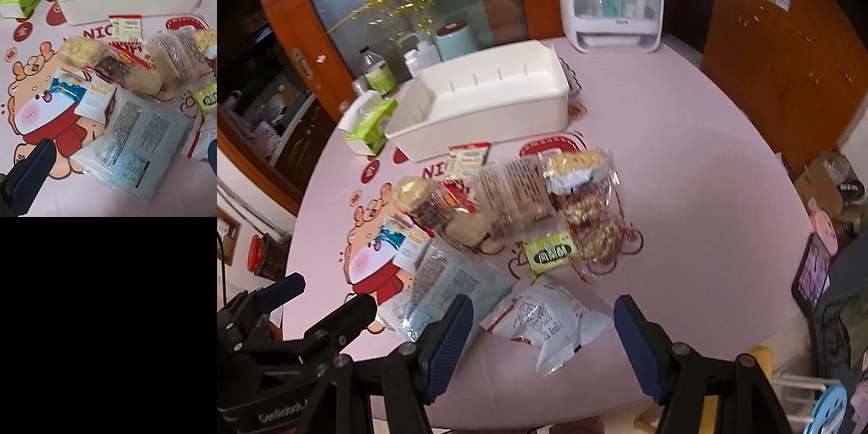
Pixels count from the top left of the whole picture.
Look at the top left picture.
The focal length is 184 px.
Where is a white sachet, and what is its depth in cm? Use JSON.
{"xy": [96, 101], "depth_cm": 29.4}
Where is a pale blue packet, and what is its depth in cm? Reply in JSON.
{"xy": [131, 149], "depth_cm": 25.2}
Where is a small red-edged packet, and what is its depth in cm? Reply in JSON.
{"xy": [125, 28], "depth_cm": 36.2}
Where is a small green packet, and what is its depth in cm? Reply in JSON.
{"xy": [210, 98], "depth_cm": 30.3}
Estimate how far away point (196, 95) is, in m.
0.305
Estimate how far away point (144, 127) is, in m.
0.267
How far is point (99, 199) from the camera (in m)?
0.250
